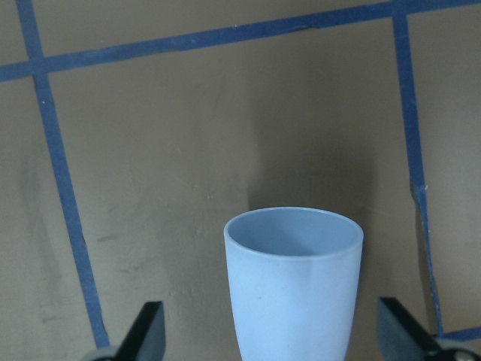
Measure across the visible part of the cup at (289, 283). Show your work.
Actual span ≈ 7.0 cm
Edge pixels: (229, 283), (357, 283)
Apparent span = 357 − 229 = 128 px
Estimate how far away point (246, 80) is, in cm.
22.9
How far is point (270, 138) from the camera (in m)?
0.23
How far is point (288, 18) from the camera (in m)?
0.23
